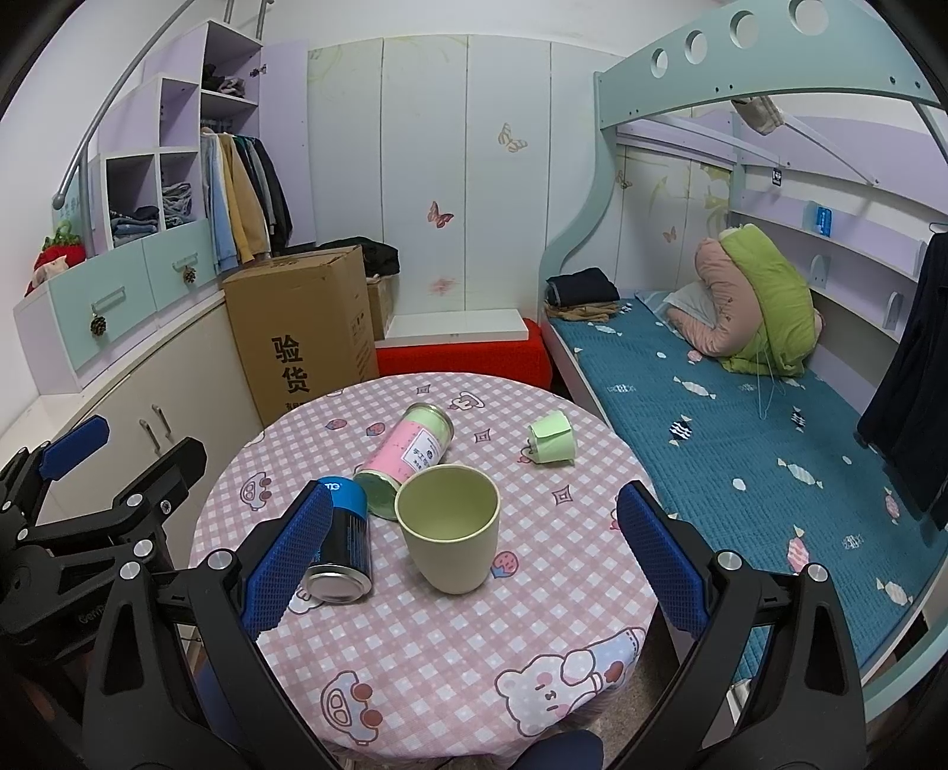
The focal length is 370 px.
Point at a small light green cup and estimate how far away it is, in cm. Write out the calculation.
Pixel: (553, 437)
Edges: (552, 411), (552, 463)
Span in pixels = 463 - 411 = 52 px
Physical span ~ 6.3 cm
Distance = focal length * physical span / span in pixels = 370 * 6.3 / 52 = 44.8 cm
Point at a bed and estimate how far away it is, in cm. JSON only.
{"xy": [741, 427], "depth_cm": 90.4}
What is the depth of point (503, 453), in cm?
46.8
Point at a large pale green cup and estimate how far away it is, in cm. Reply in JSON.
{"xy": [449, 528], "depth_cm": 31.9}
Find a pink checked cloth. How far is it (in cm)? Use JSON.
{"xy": [451, 640], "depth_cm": 25.3}
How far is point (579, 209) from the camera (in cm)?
163.1
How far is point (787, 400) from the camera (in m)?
0.991
